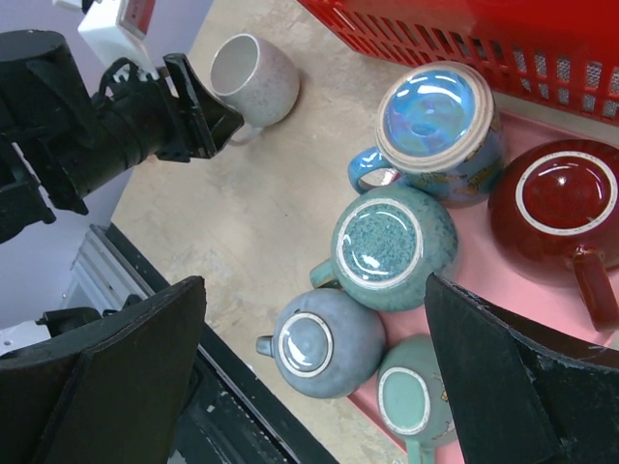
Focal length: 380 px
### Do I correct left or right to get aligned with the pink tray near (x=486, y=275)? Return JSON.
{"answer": "right"}

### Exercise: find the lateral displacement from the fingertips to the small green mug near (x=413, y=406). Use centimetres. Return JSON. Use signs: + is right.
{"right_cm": 7.5}

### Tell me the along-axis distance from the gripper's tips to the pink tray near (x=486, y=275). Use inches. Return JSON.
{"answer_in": 4.2}

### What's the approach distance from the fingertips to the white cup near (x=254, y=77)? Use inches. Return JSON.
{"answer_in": 12.4}

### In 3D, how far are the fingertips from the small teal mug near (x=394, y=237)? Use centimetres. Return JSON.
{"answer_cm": 15.9}

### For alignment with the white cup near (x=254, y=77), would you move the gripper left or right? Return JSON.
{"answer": "left"}

